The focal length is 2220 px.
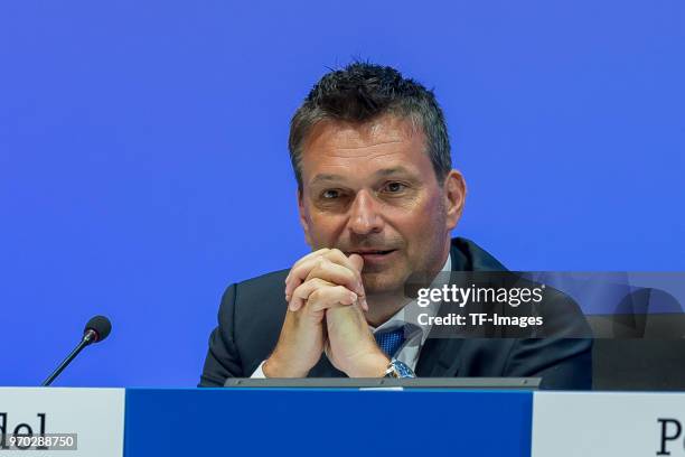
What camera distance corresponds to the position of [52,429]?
2971 mm

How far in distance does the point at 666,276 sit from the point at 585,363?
0.52m

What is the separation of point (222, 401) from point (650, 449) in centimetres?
58

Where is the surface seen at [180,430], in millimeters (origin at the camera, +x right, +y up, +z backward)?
(-211, -263, -2895)

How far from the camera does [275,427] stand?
9.34 feet

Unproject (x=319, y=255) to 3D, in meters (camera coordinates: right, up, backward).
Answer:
(-0.05, -0.06, -4.62)

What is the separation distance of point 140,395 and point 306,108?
8.25ft

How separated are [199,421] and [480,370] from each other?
1.83 metres

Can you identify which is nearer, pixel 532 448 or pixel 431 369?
pixel 532 448

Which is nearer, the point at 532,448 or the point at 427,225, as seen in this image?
the point at 532,448

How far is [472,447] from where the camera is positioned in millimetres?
2746

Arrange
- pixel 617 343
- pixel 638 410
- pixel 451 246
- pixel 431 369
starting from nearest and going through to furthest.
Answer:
pixel 638 410 < pixel 617 343 < pixel 431 369 < pixel 451 246

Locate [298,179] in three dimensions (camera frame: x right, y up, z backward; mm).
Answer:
(-109, 120, -5473)

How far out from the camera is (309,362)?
4488 millimetres

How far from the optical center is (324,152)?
5.20 metres

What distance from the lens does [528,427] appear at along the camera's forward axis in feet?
8.91

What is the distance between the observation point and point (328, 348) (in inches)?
179

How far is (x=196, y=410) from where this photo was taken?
2893mm

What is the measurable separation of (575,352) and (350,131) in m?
1.08

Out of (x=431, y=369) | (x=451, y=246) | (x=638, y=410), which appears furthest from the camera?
(x=451, y=246)

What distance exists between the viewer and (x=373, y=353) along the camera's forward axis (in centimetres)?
434

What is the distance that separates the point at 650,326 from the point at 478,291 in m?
0.53

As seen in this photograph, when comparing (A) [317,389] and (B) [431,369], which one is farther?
(B) [431,369]
